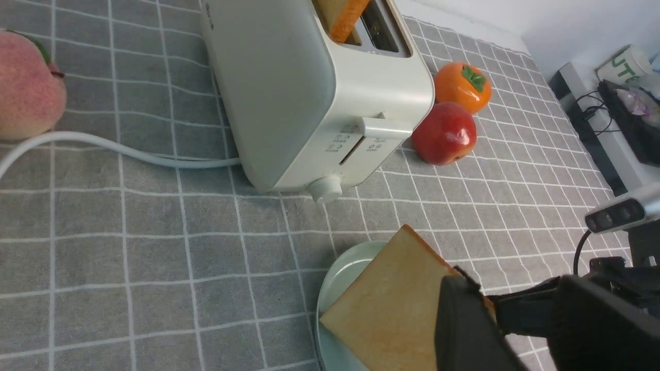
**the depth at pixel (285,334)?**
39.5 cm.

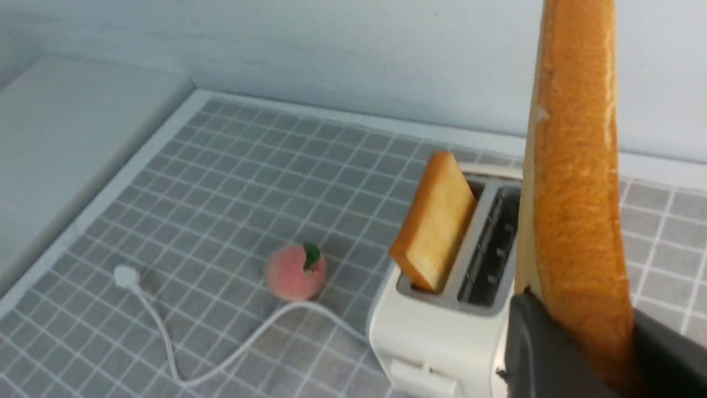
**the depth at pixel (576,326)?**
9.1 cm.

